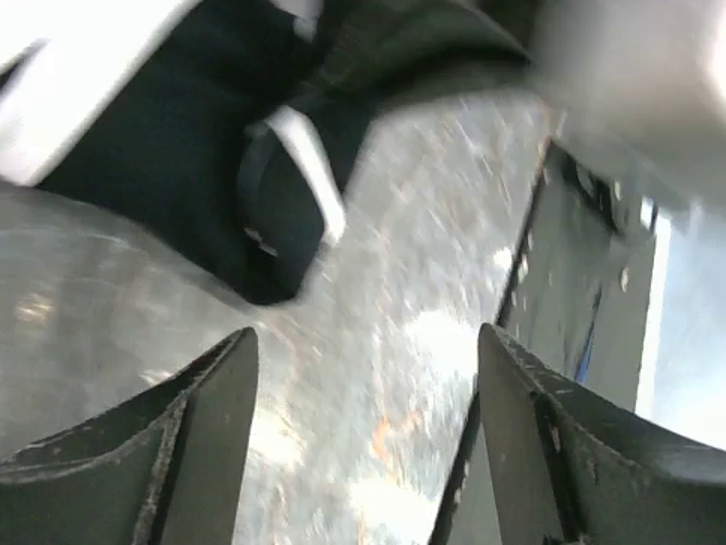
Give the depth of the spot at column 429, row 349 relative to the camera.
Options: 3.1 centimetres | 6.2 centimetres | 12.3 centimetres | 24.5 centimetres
24.5 centimetres
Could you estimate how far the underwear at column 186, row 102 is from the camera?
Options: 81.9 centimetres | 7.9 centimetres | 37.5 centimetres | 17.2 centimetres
17.2 centimetres
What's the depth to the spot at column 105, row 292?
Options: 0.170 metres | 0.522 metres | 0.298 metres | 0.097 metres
0.170 metres
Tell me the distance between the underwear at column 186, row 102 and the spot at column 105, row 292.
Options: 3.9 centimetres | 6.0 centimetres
6.0 centimetres
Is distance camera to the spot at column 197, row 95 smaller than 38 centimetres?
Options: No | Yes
Yes
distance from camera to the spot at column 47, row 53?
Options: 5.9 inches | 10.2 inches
5.9 inches
